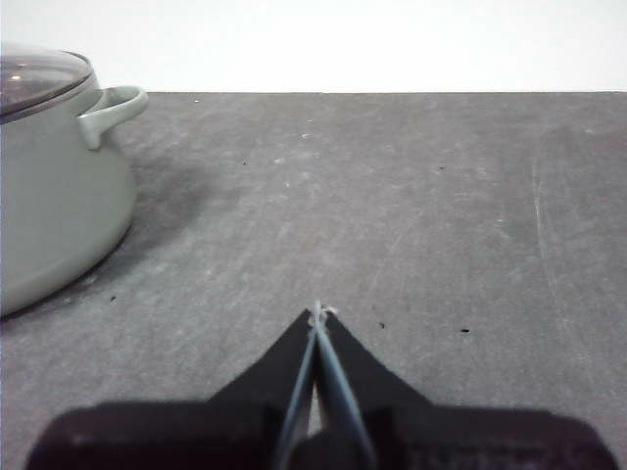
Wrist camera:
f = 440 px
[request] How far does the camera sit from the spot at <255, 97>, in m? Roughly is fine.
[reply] Looks like 0.73 m.
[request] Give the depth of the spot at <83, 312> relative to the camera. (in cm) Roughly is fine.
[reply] That's 31 cm.
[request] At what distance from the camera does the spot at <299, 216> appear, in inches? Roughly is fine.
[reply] Looks like 16 in.
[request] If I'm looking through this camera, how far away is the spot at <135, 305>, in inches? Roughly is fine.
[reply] Approximately 12 in.
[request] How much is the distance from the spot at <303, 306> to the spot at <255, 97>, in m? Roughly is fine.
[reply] About 0.51 m.
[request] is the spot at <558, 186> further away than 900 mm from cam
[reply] No
